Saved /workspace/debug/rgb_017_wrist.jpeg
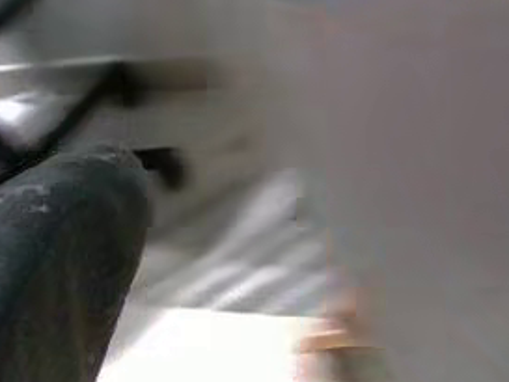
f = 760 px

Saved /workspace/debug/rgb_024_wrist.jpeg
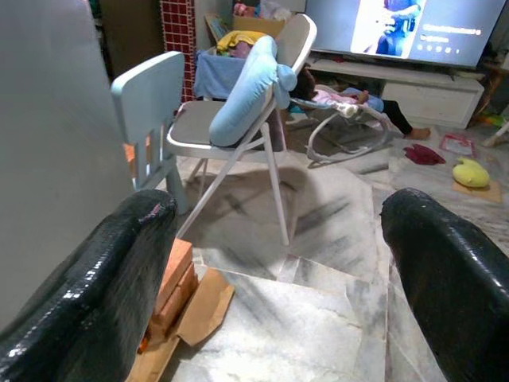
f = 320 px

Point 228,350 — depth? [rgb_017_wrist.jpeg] Looks like 1026 mm.
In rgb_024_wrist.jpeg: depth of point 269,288 1060 mm or so.
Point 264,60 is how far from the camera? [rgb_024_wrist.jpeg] Point 264,60 sits about 895 mm away.
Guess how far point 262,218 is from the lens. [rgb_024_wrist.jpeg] About 1327 mm.
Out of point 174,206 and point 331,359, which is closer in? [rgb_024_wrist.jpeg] Point 174,206 is closer to the camera.
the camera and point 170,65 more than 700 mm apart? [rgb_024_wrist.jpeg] Yes
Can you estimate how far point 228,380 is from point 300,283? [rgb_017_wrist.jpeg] Looks like 161 mm.
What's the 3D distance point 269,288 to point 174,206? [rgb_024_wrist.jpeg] About 1018 mm, straight-line.
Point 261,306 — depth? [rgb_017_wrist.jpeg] I'd estimate 1057 mm.
